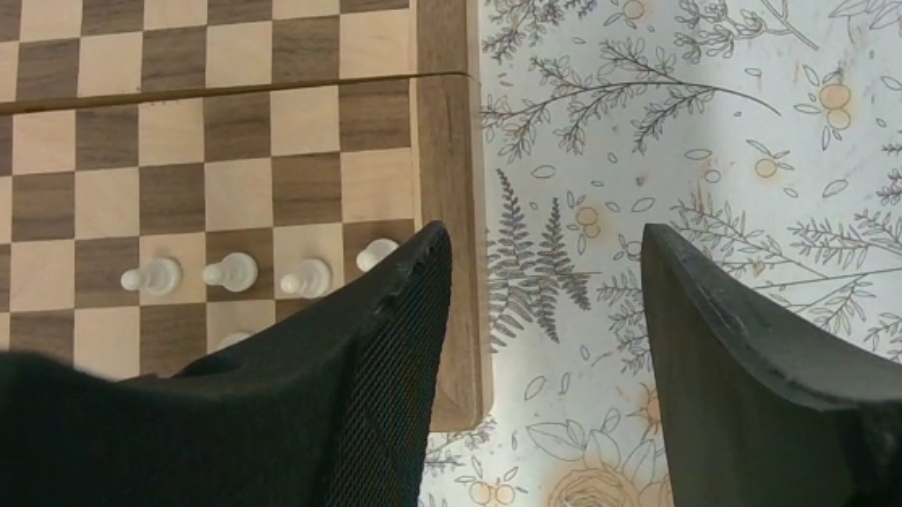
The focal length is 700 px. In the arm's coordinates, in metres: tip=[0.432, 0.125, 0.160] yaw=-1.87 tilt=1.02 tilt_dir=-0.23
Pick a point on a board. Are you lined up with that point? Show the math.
Board: pixel (41, 200)
Where the gripper would land, going straight down: (595, 249)
Offset right in the picture ≈ -0.243 m
Offset up in the picture ≈ 0.022 m
Picture right, in the arm's axes = (cos(yaw), sin(yaw)) = (cos(-1.87), sin(-1.87)) = (-0.295, -0.956)
Picture up, in the arm's axes = (-sin(yaw), cos(yaw)) = (0.956, -0.295)
Move = offset right × picture right + offset up × picture up = -0.243 × (-0.295, -0.956) + 0.022 × (0.956, -0.295) = (0.093, 0.226) m
Goal = tip + move = (0.432, 0.125) + (0.093, 0.226) = (0.525, 0.351) m
Distance to move = √(0.093² + 0.226²) = 0.244 m
Lined up (within 0.02 m)? 0.244 ≥ 0.02, so no
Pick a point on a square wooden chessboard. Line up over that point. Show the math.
Square wooden chessboard: pixel (336, 8)
Where the gripper would land, going straight down: (595, 249)
Offset right in the picture ≈ -0.108 m
Offset up in the picture ≈ 0.103 m
Picture right, in the arm's axes = (cos(yaw), sin(yaw)) = (cos(-1.87), sin(-1.87)) = (-0.295, -0.956)
Picture up, in the arm's axes = (-sin(yaw), cos(yaw)) = (0.956, -0.295)
Move = offset right × picture right + offset up × picture up = -0.108 × (-0.295, -0.956) + 0.103 × (0.956, -0.295) = (0.130, 0.073) m
Goal = tip + move = (0.432, 0.125) + (0.130, 0.073) = (0.562, 0.198) m
Distance to move = √(0.130² + 0.073²) = 0.149 m
Already lined up (within 0.02 m)? 0.149 ≥ 0.02, so no
